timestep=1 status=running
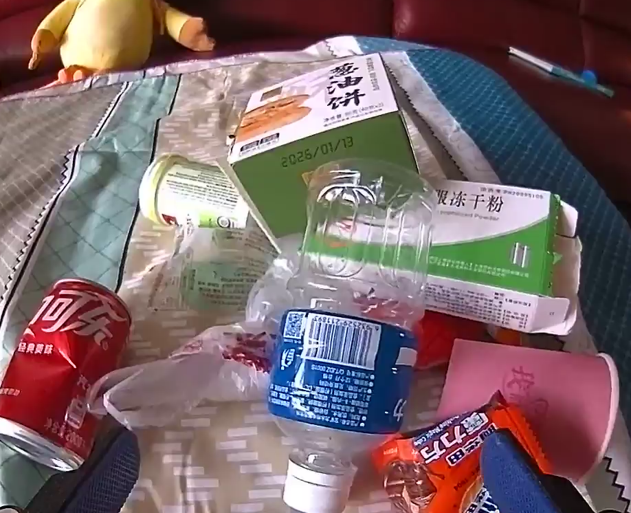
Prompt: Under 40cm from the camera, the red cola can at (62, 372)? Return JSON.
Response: {"value": true}

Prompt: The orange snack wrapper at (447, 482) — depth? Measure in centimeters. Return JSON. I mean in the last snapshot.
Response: {"value_cm": 13.6}

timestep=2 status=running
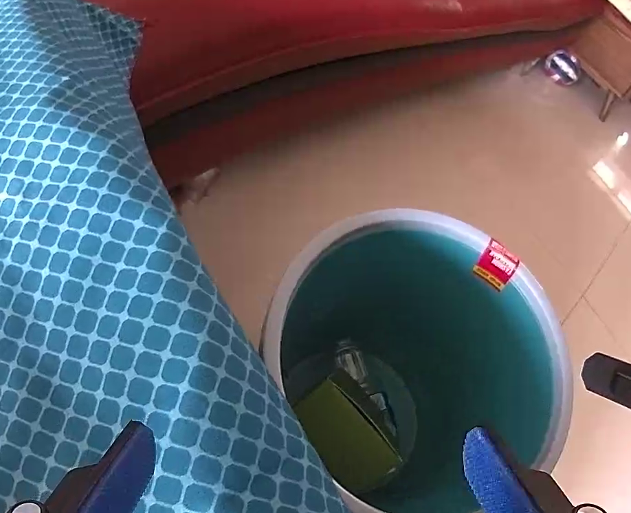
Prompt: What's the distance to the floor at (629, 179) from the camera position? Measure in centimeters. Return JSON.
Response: {"value_cm": 124.4}

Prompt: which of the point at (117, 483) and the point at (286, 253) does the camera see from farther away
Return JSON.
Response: {"value": "point at (286, 253)"}

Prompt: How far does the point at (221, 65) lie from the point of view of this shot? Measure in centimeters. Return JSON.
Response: {"value_cm": 49.8}

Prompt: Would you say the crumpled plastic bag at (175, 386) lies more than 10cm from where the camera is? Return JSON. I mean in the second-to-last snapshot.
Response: {"value": true}

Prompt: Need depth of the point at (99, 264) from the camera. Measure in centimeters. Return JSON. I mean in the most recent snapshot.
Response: {"value_cm": 17.5}

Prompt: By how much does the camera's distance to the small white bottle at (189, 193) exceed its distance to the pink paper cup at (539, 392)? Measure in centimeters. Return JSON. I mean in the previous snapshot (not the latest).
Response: {"value_cm": 11.8}

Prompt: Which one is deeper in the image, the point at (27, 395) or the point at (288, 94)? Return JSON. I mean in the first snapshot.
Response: {"value": "point at (288, 94)"}

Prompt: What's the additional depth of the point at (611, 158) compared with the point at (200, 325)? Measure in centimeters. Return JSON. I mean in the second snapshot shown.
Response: {"value_cm": 111.1}

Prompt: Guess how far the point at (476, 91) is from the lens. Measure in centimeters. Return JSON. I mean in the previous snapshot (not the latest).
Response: {"value_cm": 51.3}

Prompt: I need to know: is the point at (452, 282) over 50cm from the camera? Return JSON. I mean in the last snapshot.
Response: {"value": false}

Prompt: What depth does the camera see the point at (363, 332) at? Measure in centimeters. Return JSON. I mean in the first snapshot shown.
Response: {"value_cm": 16.2}

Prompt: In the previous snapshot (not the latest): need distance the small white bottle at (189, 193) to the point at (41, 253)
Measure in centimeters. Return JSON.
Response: {"value_cm": 13.3}

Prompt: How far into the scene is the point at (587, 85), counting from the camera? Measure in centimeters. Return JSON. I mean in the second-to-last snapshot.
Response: {"value_cm": 94.9}

